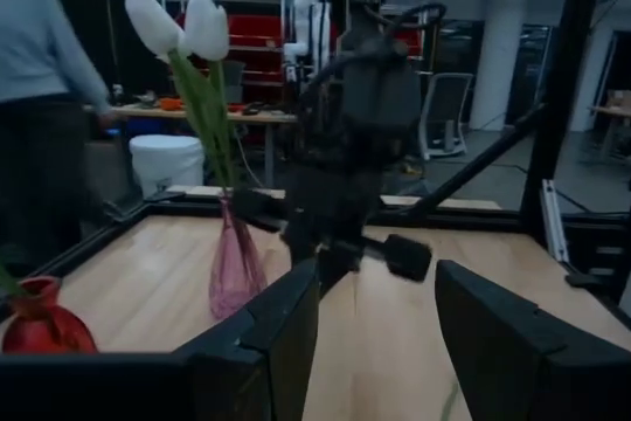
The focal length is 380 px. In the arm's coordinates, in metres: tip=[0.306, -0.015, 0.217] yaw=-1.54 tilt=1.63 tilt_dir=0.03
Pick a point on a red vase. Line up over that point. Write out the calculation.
Red vase: at (46, 331)
Spot straight below the gripper: below the image
Offset right in the image ≈ -0.239 m
Offset up in the image ≈ 0.154 m
Image right, in the arm's axes = (cos(yaw), sin(yaw)) = (cos(-1.54), sin(-1.54)) = (0.031, -1.000)
Image up, in the arm's axes = (-sin(yaw), cos(yaw)) = (1.000, 0.031)
Move = offset right × image right + offset up × image up = -0.239 × (0.031, -1.000) + 0.154 × (1.000, 0.031) = (0.147, 0.244) m
New position = tip + move = (0.306, -0.015) + (0.147, 0.244) = (0.453, 0.229) m
Distance to move = √(0.147² + 0.244²) = 0.285 m
Already lined up (within 0.02 m)? 0.285 ≥ 0.02, so no
